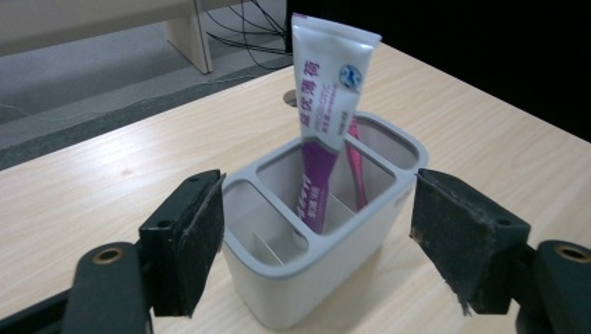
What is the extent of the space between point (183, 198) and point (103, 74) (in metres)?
2.031

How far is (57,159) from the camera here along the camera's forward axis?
0.353 metres

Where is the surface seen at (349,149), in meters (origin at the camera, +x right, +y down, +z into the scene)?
(0.041, -0.014, 0.231)

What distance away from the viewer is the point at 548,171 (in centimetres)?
36.6

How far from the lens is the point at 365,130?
0.808 feet

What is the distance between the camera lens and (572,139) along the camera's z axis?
0.410 meters

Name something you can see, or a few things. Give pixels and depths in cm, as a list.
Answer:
- toothpaste tube (328, 89): 16.7 cm
- pink toothbrush (357, 167): 23.6 cm

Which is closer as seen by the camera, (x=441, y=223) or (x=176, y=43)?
(x=441, y=223)

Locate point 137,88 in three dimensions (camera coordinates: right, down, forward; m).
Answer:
(-0.859, -0.429, 1.632)

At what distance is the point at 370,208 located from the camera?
0.178 meters

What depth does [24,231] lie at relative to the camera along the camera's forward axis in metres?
0.286

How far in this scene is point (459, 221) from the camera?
77 millimetres

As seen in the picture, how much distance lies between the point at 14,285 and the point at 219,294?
171mm

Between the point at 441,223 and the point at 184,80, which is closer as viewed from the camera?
the point at 441,223

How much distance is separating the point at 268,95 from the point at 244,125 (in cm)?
8.0

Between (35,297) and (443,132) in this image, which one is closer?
(35,297)

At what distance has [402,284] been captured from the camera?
264 millimetres

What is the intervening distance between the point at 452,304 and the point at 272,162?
19.6 centimetres
